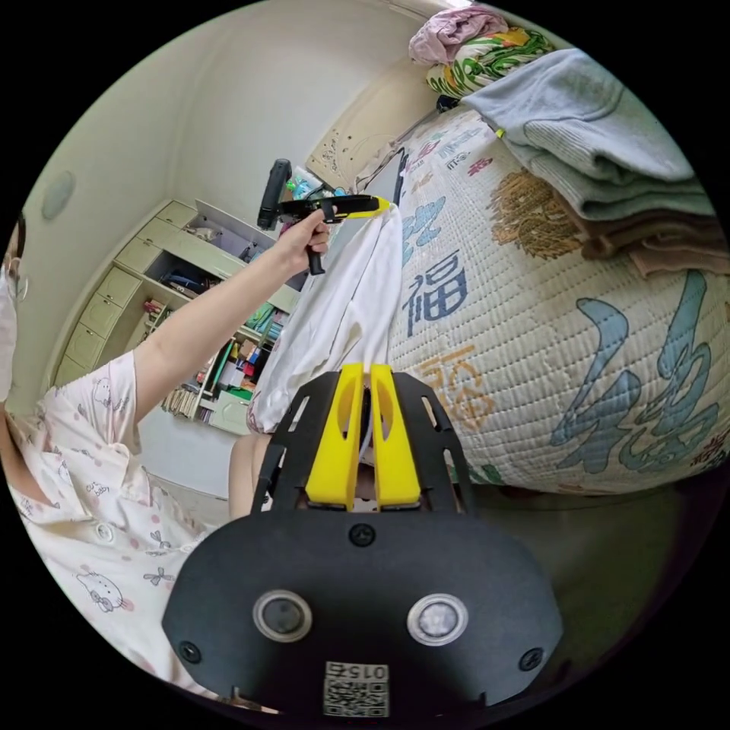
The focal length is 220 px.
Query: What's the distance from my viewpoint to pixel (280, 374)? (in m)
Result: 0.57 m
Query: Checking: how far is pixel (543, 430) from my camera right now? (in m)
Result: 0.13 m
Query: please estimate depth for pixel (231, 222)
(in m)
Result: 2.81 m
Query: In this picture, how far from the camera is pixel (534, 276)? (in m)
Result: 0.14 m
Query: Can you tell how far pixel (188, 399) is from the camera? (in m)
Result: 2.39 m
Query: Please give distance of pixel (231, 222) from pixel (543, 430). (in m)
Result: 4.44 m
